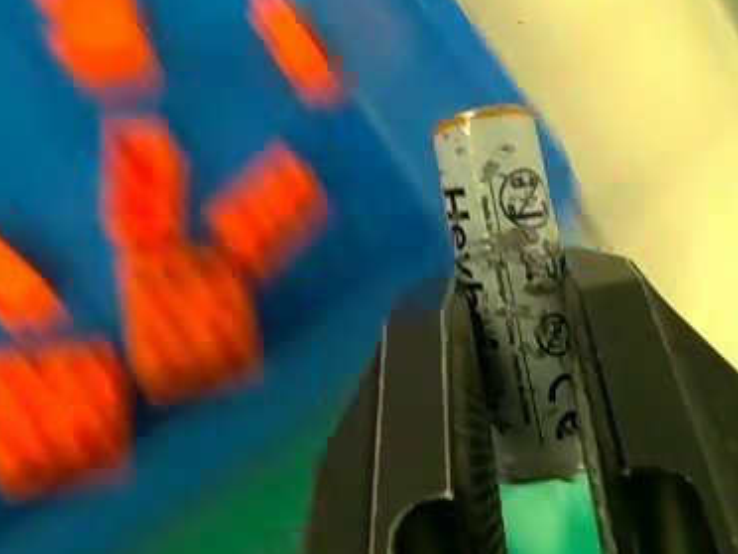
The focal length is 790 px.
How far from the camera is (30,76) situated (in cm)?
22.4

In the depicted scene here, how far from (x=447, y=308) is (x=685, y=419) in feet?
0.110

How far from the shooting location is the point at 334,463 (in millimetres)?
70

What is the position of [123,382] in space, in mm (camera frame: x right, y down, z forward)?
(-64, 27, 213)

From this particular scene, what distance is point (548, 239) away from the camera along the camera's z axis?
0.095 m

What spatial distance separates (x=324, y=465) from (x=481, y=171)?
44 mm

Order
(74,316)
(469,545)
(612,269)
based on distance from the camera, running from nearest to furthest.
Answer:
(469,545)
(612,269)
(74,316)

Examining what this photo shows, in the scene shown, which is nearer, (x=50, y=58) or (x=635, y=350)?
(x=635, y=350)

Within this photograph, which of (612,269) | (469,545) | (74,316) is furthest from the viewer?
(74,316)

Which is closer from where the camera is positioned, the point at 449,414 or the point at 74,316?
the point at 449,414

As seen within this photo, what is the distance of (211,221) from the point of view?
0.227 metres

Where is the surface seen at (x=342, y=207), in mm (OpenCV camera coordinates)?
(-7, -21, 236)

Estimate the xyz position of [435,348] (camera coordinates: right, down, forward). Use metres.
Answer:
(0.007, 0.007, 0.082)

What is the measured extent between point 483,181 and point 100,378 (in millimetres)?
148

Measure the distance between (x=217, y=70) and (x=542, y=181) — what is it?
0.532 feet

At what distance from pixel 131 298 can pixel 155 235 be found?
19 mm

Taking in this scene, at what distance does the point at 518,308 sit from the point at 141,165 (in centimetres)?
15.9

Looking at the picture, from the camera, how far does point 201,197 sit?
22.7 cm

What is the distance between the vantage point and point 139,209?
22.3 centimetres

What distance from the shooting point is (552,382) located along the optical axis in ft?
0.304

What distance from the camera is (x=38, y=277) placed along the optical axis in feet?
0.700

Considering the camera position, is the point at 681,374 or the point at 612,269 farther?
the point at 612,269

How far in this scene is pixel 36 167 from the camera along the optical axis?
0.220 m
